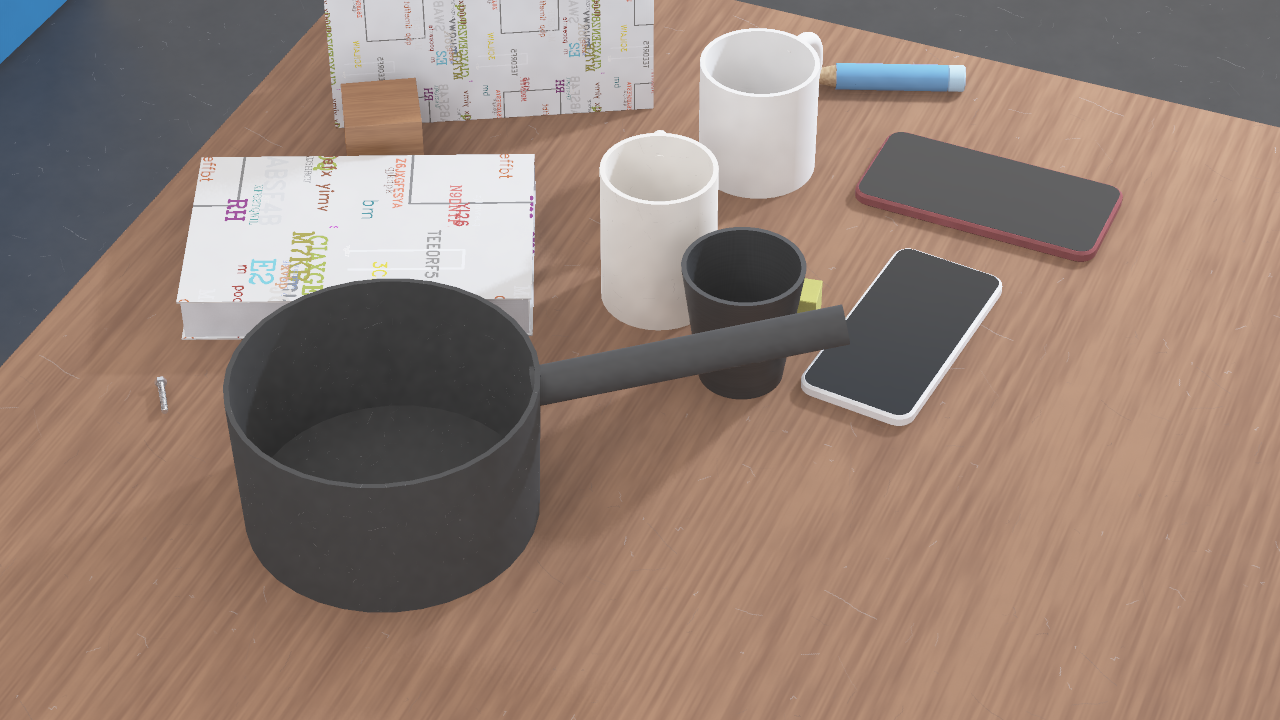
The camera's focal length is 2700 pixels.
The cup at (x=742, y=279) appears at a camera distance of 1.58 m.
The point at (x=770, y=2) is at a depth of 3.23 m.
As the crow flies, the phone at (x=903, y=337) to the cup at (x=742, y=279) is 0.10 m.
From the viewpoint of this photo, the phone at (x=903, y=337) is 1.60 m away.
